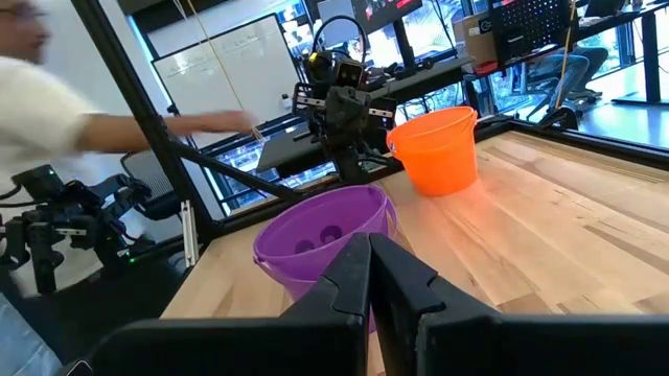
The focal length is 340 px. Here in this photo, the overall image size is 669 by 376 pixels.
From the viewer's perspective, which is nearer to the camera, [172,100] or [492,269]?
[492,269]

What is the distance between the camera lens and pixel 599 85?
3334 mm

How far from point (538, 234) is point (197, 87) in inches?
131.77

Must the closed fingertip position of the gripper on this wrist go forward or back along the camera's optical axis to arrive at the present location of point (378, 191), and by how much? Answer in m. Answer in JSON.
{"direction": "forward", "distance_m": 0.246}

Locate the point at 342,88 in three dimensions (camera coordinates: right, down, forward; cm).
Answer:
(0.0, -16.8, 56.4)

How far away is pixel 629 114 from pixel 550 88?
62.7 centimetres

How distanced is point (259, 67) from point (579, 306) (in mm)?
3277

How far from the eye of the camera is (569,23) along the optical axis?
2.118m

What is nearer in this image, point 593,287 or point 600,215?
point 593,287

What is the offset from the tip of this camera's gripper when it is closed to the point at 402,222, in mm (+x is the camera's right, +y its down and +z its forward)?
(83, 33, 422)

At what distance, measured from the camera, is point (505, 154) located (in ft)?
2.093

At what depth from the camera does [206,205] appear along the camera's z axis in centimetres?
77.6

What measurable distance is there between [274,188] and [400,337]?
707 mm

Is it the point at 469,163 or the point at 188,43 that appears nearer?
the point at 469,163

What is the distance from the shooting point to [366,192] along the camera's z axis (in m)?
0.380

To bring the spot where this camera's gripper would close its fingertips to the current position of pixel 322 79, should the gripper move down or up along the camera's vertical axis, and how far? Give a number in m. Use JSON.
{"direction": "up", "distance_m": 0.219}

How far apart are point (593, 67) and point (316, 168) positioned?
301.2 centimetres

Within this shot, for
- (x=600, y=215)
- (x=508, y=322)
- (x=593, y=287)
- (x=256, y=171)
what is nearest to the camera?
(x=508, y=322)

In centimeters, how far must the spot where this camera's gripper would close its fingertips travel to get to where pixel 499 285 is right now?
28.0

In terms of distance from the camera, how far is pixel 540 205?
1.444 feet

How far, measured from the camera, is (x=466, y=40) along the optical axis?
224.7 cm

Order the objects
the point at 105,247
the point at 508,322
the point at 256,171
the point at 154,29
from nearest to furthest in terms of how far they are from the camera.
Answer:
the point at 508,322, the point at 105,247, the point at 256,171, the point at 154,29

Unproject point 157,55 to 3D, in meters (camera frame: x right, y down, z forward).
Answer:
(-1.710, -1.236, 3.117)

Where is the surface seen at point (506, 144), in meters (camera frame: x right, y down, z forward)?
(0.329, -0.091, 0.681)

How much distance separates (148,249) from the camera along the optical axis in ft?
2.655

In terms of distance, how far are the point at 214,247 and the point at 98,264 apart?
0.291 meters

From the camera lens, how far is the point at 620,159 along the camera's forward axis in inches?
18.58
